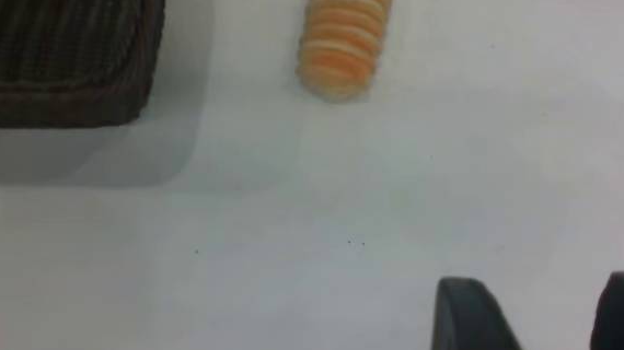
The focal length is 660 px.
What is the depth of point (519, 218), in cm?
44.8
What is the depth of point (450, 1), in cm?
53.7
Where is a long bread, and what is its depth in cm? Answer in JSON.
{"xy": [346, 16], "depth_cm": 49.4}
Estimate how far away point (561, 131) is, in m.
0.474
